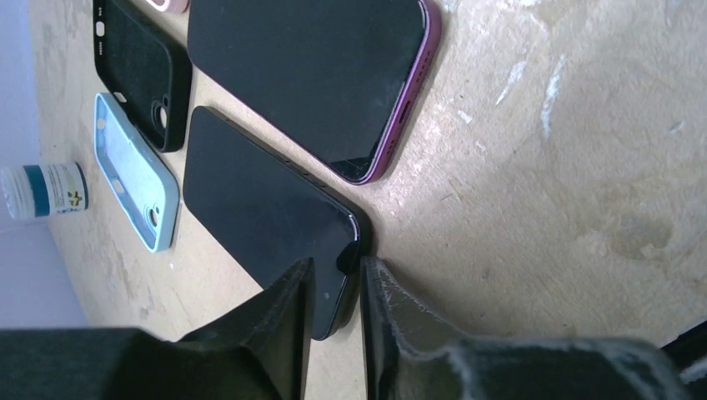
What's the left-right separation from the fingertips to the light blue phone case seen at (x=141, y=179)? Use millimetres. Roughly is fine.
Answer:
178 mm left
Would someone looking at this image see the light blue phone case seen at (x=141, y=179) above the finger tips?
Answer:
yes
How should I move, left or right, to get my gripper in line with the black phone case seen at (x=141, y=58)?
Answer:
left
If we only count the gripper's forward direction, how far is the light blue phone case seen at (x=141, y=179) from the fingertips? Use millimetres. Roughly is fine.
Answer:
about 138 mm
